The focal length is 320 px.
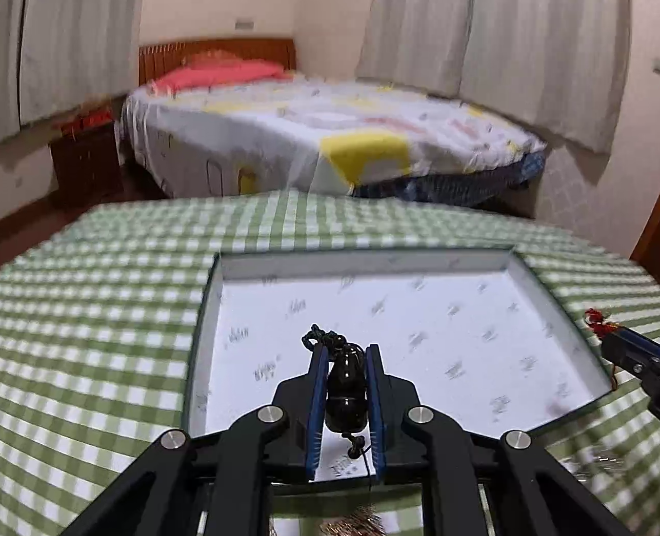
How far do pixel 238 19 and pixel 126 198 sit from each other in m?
1.70

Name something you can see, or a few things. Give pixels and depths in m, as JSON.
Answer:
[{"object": "shallow white-lined box", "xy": [450, 273], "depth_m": 0.335}, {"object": "black gourd-shaped pendant", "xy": [344, 391], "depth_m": 0.107}]

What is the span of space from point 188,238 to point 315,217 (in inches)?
6.92

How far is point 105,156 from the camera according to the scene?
151.8cm

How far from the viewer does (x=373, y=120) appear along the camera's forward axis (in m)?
0.71

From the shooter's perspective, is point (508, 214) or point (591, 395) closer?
point (591, 395)

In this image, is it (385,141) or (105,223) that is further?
(385,141)

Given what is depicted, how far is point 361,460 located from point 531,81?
1.71m

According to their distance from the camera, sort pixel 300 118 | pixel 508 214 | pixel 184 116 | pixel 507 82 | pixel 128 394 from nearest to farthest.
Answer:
1. pixel 128 394
2. pixel 300 118
3. pixel 184 116
4. pixel 507 82
5. pixel 508 214

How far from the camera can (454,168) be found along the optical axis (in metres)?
0.76

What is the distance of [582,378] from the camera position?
212 mm

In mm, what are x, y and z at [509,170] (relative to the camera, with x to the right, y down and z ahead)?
(719, -400, 1089)

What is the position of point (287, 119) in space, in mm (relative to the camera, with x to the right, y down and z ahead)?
(-96, -327, 637)

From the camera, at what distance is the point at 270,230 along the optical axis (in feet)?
1.25

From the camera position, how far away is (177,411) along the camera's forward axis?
0.19 m

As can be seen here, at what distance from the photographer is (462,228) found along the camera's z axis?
1.547 ft

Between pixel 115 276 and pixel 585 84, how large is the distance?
1.80m

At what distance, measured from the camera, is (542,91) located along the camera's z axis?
1.10 meters
